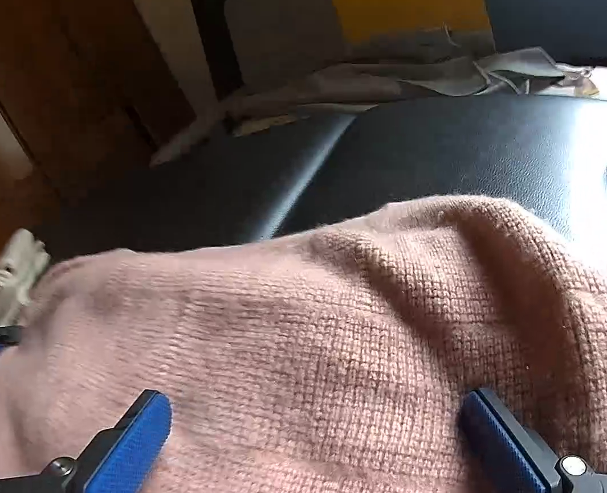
The camera sees the pink knitted sweater at <344, 372> at a depth of 11.9 centimetres.
Relative to the camera, point <456, 238> sits at a depth of 14.4 centimetres.
Compared with point <379, 430>, point <141, 38> is farther from the lens by 99.6 centimetres.
Taking depth into account, point <15, 249> and the pink knitted sweater at <344, 372> are 59.9 centimetres apart.
The photo places point <216, 398> at a depth of 12.8 centimetres.
